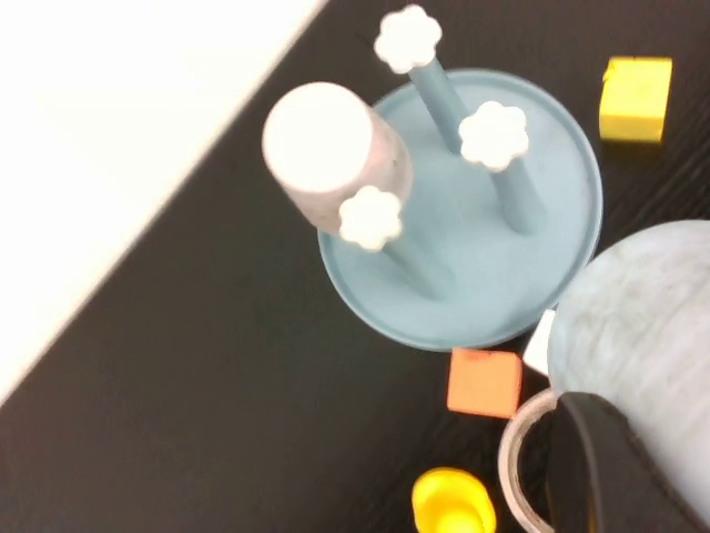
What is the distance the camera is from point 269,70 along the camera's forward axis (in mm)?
548

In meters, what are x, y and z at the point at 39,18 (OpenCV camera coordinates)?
(-0.182, -0.146, 0.390)

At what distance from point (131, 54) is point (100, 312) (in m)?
0.20

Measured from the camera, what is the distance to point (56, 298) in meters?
0.52

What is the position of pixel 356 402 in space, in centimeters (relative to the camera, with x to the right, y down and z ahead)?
(-0.1, 8.6, 44.9)

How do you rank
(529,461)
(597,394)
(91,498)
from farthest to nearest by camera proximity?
(91,498), (529,461), (597,394)

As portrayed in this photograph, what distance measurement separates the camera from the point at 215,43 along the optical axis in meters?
0.49

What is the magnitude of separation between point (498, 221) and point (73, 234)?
1.003 ft

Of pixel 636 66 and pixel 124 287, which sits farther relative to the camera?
pixel 124 287

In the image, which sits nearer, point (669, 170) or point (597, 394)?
point (597, 394)

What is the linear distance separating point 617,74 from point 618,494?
1.284 ft

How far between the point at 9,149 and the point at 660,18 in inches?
16.89

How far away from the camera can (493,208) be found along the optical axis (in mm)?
457

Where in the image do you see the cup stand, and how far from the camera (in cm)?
(476, 273), 45.0 cm

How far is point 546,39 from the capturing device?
1.562 feet

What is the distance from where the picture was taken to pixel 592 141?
44.8 cm

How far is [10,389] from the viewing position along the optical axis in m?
0.54

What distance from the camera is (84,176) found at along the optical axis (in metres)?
0.47
